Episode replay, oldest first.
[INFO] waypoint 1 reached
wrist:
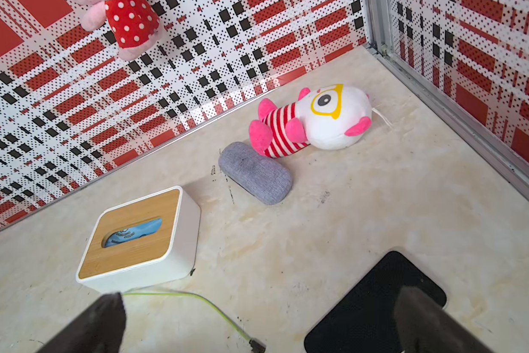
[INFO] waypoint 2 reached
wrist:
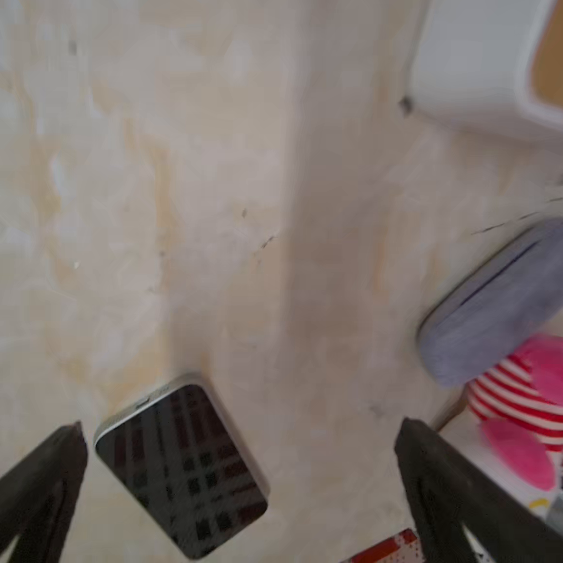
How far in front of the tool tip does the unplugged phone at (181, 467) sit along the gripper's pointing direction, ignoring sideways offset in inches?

~3.0 inches

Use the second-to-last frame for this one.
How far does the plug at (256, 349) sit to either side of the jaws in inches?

left by 0.1 inches

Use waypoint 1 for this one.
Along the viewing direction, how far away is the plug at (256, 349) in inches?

~12.9 inches

